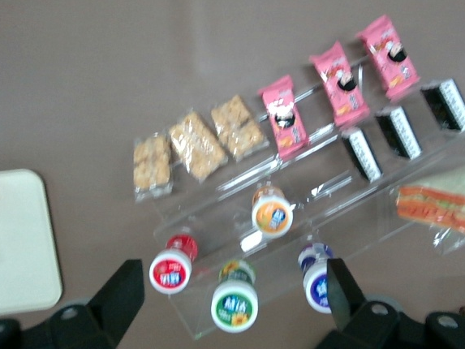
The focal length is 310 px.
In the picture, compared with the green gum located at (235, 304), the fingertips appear higher.
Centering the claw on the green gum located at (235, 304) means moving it 2 cm to the left and 15 cm down.
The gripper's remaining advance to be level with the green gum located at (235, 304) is 19 cm.
